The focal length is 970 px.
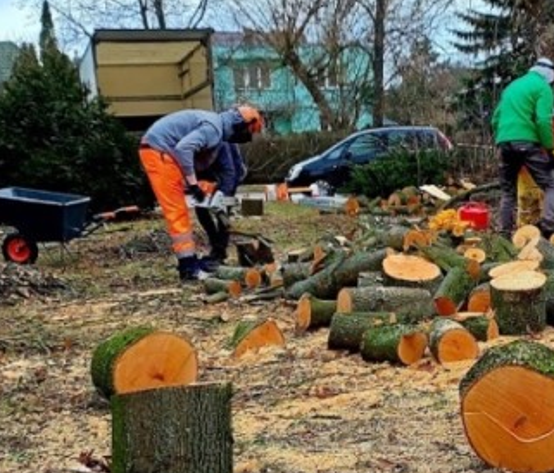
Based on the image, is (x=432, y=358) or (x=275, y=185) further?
(x=275, y=185)

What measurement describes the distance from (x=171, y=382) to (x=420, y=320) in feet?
6.69

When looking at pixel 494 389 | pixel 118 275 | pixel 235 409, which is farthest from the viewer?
pixel 118 275

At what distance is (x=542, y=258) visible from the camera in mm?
7229

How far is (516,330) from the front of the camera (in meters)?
5.93

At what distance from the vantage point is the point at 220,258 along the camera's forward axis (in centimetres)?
1010

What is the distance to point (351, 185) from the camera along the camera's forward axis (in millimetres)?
16920

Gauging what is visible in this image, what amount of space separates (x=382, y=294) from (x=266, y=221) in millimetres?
8603

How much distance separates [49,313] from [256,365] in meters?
3.13

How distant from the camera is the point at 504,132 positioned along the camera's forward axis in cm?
901

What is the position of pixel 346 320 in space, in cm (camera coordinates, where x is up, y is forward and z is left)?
(-52, 609, -43)

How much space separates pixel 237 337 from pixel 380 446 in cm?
250

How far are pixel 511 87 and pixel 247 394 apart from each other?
4812mm

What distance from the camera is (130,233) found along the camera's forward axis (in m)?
13.6

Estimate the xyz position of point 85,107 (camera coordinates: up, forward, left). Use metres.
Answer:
(2.01, 16.36, 2.99)

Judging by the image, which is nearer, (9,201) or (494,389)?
(494,389)

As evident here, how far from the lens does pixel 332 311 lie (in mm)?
6939

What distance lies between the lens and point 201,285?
940 cm

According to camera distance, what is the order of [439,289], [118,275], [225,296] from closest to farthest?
1. [439,289]
2. [225,296]
3. [118,275]

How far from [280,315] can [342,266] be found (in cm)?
64

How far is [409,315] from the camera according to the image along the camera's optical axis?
6339mm

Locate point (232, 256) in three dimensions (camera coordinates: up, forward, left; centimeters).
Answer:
(-24, 1170, 52)
